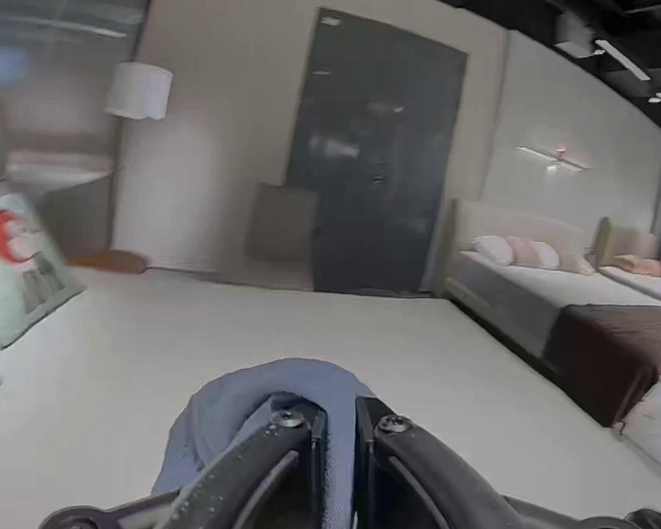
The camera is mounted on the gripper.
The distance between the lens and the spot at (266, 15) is 90.7 inches.
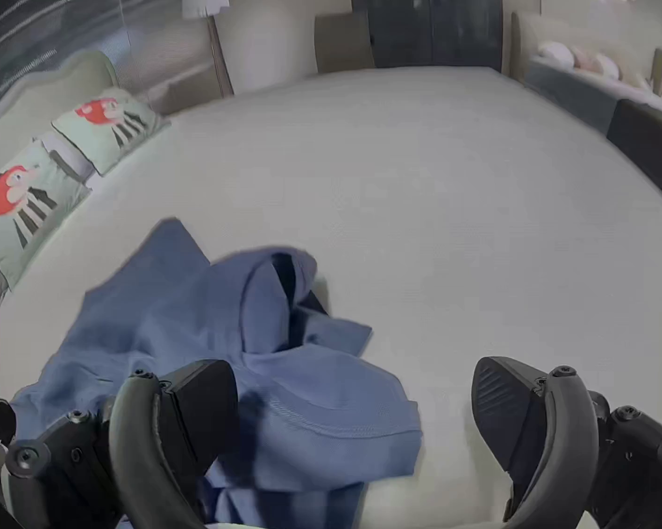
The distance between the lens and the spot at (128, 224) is 15.1 inches.
